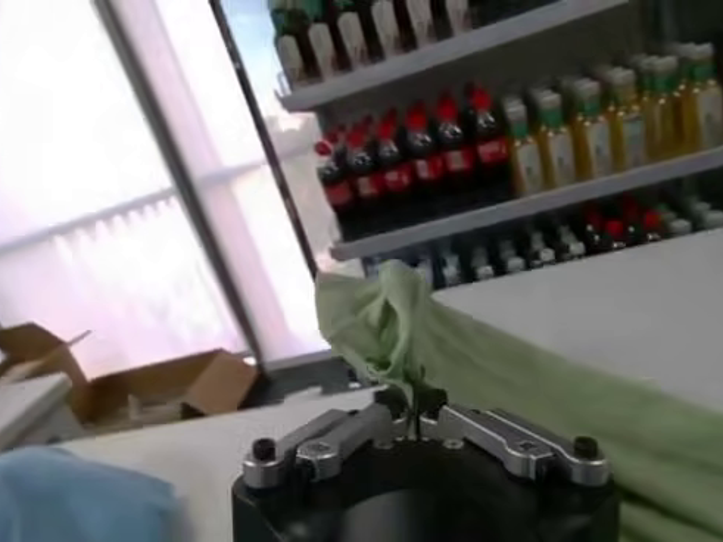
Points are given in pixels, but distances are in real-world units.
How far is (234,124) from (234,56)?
83.6cm

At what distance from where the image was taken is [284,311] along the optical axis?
206.8cm

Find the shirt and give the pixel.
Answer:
[526,383]

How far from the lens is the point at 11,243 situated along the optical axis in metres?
2.10

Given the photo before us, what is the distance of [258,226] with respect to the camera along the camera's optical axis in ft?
6.32

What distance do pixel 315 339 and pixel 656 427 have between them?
1.85 metres

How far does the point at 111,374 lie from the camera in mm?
2180

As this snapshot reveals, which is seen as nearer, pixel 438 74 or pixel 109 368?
pixel 438 74

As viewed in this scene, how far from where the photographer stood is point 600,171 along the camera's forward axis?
101.7 centimetres

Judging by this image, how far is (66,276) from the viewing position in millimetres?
2127

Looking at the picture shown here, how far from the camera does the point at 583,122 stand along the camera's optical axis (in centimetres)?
99.7

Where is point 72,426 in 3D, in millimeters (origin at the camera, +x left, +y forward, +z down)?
(461, 784, 249)

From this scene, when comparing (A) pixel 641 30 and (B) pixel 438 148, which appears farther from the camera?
(A) pixel 641 30

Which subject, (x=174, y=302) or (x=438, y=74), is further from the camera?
(x=174, y=302)

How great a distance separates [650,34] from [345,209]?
35.44 inches

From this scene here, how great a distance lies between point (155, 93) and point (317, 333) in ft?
3.62

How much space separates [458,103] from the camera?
1.29 m

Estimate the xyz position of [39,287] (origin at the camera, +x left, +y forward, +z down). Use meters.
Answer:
(1.413, 2.166, 0.075)
